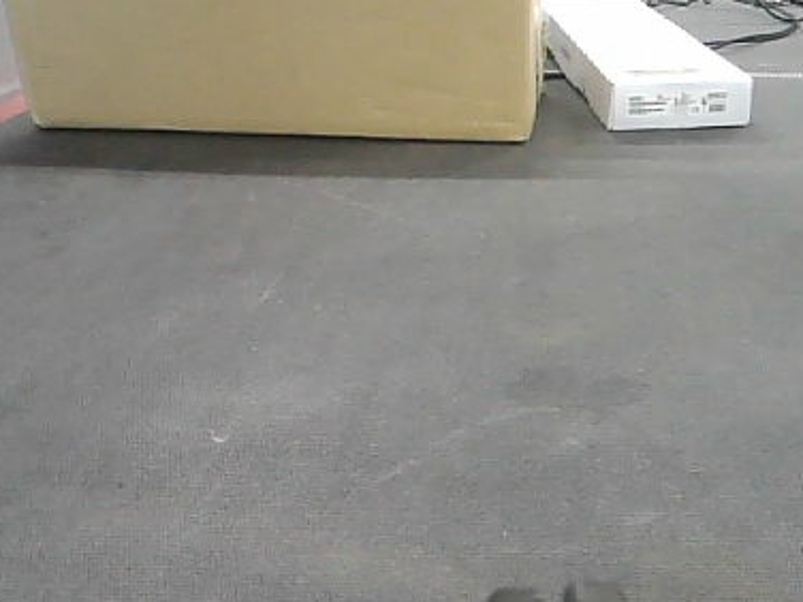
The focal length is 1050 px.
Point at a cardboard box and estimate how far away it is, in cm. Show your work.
Position in the image: (376, 33)
Edges: (13, 34), (539, 34)
Size in pixels = 539 - 13 = 526 px
Actual size ≈ 44.6 cm
Depth = focal length * actual size / size in pixels = 1050 * 44.6 / 526 = 89.0 cm
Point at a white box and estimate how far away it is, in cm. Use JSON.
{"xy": [695, 82], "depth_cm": 101.1}
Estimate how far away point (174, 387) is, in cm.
52.6
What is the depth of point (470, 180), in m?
0.86
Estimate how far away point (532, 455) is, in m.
0.47
